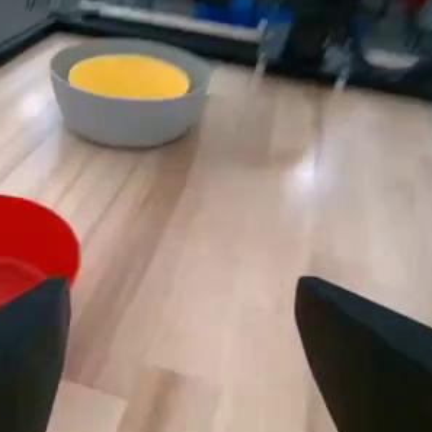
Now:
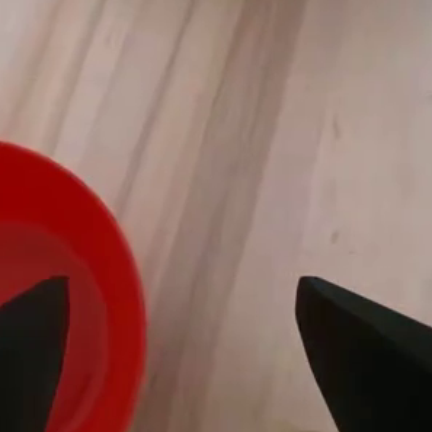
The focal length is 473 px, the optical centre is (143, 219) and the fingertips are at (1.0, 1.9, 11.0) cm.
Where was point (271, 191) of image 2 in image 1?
[156, 264]
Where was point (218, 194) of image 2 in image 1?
[127, 262]
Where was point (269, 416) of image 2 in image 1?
[144, 360]
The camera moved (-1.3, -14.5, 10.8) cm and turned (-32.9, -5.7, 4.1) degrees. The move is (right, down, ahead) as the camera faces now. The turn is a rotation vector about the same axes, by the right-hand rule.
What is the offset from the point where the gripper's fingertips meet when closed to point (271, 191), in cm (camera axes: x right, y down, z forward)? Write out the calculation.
Same point in image 1: (156, 264)
Lens distortion: small
With the camera's turn undone = (156, 264) rotated by (32.9, 5.7, -4.1) degrees = (202, -31)
Parallax in y = -31 - 191 = -222 px
Pixels from centre = -31 - 219 = -250 px
Depth = (focal length · move down - pixels from centre · move ahead) / parallax = (473 · (-14.5) - (-250) · 10.8) / (-222) = (-6858.5 - (-2700)) / (-222) = -4158.5 / (-222) = 18.7 cm
Right of the camera = (x - centre x) · depth / focal length = (271 - 143) · 18.7 / 473 = 5.1 cm
Down from the camera = (y - centre y) · depth / focal length = (191 - 219) · 18.7 / 473 = -1.1 cm
From the fingertips = (right, down, depth) - fingertips = (5.1, -1.1, 18.7) - (1.0, 1.9, 11.0) = (4.1, -3.0, 7.7) cm
Between the fingers? no
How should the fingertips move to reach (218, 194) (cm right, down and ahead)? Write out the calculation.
Same point in image 1: (127, 262)
Lens distortion: small
With the camera's turn undone = (127, 262) rotated by (32.9, 5.7, -4.1) degrees = (169, -30)
Parallax in y = -30 - 194 = -224 px
Pixels from centre = -30 - 219 = -249 px
Depth = (focal length · move down - pixels from centre · move ahead) / parallax = (473 · (-14.5) - (-249) · 10.8) / (-224) = (-6858.5 - (-2689.2)) / (-224) = -4169.3 / (-224) = 18.6 cm
Right of the camera = (x - centre x) · depth / focal length = (218 - 143) · 18.6 / 473 = 2.9 cm
Down from the camera = (y - centre y) · depth / focal length = (194 - 219) · 18.6 / 473 = -1.0 cm
From the fingertips = (right, down, depth) - fingertips = (2.9, -1.0, 18.6) - (1.0, 1.9, 11.0) = (1.9, -2.9, 7.6) cm
Between the fingers? no
